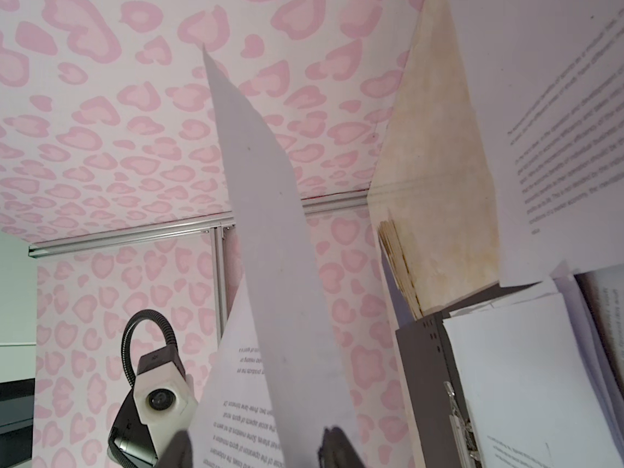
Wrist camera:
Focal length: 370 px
What is the distance between the camera and the spot at (38, 154)?
Roughly 58.4 centimetres.
Depth order question: does the spot at (92, 294) come after the spot at (284, 107) going away from the camera?
Yes.
Compute the norm of the vector from the spot at (186, 25) to the spot at (540, 29).
Roughly 34.5 centimetres.
